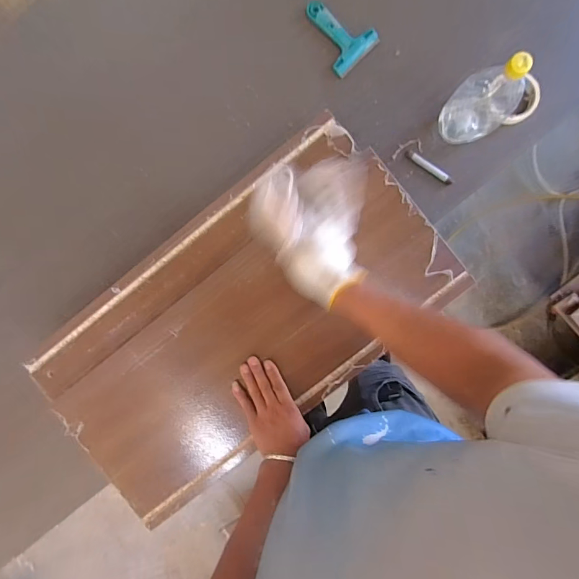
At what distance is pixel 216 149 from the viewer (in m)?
0.74

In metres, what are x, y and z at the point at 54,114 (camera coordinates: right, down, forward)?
(-0.449, -0.332, 0.693)

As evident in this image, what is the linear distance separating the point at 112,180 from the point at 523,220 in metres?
1.30

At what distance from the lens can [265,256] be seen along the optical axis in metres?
0.59

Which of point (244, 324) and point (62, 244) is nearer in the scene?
point (244, 324)

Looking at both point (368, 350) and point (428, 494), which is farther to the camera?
point (368, 350)

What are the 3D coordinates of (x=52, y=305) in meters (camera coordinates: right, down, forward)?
(-0.492, 0.034, 0.732)

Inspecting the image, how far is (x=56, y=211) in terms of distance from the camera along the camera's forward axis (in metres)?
0.73

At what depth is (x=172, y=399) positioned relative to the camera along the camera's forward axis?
599 mm

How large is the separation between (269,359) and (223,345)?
8.1 centimetres

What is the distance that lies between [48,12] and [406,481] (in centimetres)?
101.9

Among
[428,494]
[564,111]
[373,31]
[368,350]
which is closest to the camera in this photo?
[428,494]

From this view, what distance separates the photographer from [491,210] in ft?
4.19

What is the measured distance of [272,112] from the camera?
72.4cm

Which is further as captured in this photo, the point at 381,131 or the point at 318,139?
the point at 381,131

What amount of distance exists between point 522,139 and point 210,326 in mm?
1309

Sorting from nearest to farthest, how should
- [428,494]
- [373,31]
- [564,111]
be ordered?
1. [428,494]
2. [373,31]
3. [564,111]

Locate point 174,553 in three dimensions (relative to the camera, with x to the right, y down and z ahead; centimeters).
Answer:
(-44.7, 102.6, 133.9)

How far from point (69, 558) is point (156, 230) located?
4.523 feet

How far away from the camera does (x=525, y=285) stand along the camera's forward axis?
51.81 inches

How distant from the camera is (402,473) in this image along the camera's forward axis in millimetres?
322

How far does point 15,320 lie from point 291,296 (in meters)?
0.59

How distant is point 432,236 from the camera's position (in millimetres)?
590
